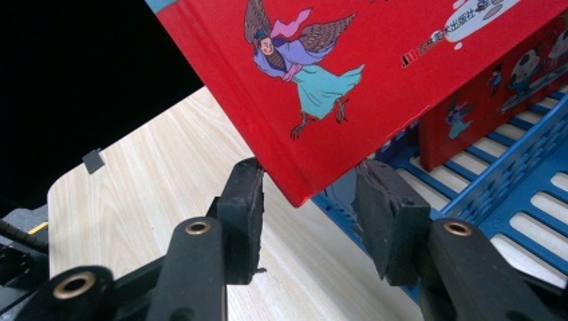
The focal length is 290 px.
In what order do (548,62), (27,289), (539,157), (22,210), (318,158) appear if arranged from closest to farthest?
(318,158)
(539,157)
(548,62)
(27,289)
(22,210)

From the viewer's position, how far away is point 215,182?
0.996 feet

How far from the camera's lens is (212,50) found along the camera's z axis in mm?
80

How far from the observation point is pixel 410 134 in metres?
0.249

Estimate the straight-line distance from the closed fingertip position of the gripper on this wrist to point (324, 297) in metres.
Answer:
0.131

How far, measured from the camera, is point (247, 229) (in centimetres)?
7.3

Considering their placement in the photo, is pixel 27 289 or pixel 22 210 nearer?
pixel 27 289

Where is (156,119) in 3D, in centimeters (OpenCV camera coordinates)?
(-18.2, -5.8, 41.3)

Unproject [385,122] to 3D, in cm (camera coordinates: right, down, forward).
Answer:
(3.4, -1.3, 9.8)

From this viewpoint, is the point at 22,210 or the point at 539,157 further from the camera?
the point at 22,210

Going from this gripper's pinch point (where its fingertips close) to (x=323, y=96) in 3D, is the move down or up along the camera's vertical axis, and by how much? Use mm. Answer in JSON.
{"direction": "up", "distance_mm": 26}

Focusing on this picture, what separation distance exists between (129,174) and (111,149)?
0.242 ft

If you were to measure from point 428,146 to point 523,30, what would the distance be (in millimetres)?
122

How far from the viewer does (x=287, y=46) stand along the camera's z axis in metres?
0.086

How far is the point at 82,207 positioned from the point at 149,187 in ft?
0.285

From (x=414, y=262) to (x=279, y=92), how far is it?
60mm

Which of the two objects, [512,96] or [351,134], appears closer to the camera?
[351,134]

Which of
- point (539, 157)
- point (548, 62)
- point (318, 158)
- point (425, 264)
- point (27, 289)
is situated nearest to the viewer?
point (425, 264)

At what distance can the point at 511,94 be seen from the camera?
227 millimetres

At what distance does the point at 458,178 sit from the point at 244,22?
0.724 feet

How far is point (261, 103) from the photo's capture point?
0.286 feet

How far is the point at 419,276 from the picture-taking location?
72 mm

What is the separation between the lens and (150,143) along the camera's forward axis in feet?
1.248

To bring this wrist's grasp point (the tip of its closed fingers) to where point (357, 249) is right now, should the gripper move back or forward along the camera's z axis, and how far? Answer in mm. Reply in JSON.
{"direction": "forward", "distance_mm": 107}

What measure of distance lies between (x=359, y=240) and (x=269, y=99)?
164mm

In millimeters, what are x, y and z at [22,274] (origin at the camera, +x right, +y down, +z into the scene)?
(-1002, 441, 1110)

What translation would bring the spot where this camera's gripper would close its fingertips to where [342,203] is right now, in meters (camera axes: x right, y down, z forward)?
(0.034, 0.025, 0.098)
